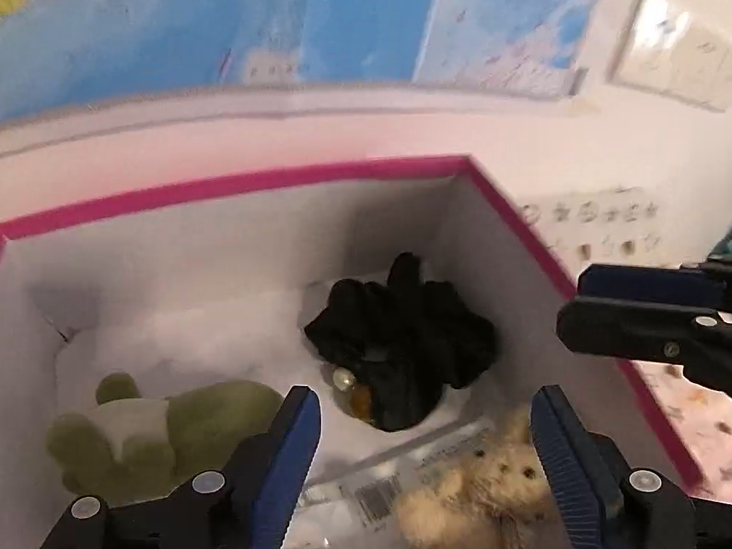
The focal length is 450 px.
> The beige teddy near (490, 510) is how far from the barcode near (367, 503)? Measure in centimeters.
6.5
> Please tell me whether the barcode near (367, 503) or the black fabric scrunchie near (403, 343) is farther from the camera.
black fabric scrunchie
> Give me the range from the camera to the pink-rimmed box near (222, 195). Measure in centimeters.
21.9
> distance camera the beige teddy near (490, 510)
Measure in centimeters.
19.4
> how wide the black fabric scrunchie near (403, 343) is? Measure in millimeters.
88
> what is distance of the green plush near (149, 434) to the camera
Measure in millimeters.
158
